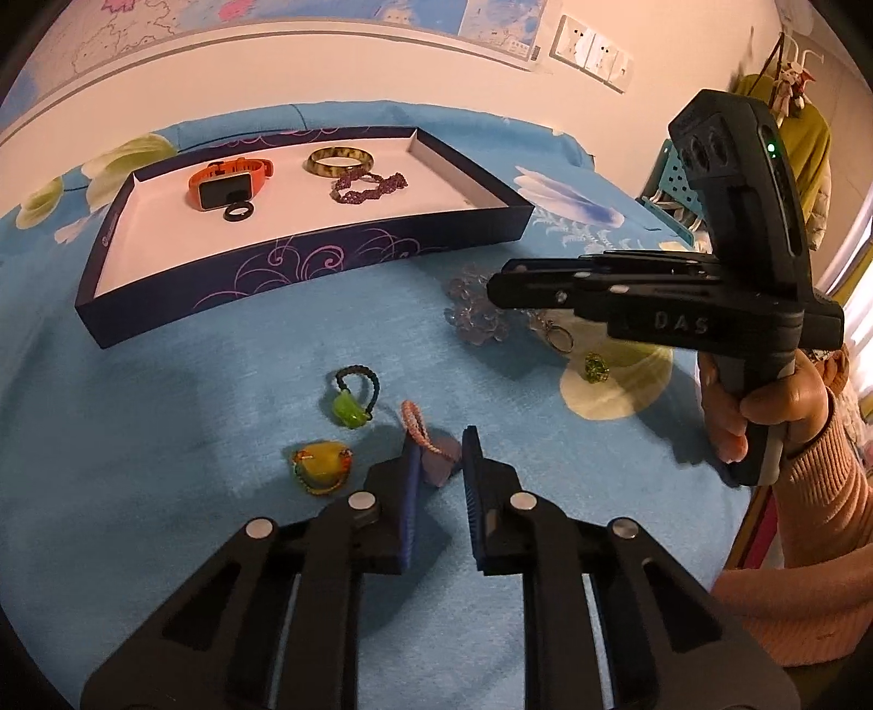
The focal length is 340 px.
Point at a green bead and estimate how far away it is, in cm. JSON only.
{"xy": [350, 413], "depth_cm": 12.1}
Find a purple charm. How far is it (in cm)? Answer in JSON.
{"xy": [437, 467], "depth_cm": 12.1}
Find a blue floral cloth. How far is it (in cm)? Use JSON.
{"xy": [192, 397], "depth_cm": 11.2}
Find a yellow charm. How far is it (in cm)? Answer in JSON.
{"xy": [322, 464], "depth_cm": 10.5}
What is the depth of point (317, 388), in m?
0.132
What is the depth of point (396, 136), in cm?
30.1
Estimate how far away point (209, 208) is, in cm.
18.6
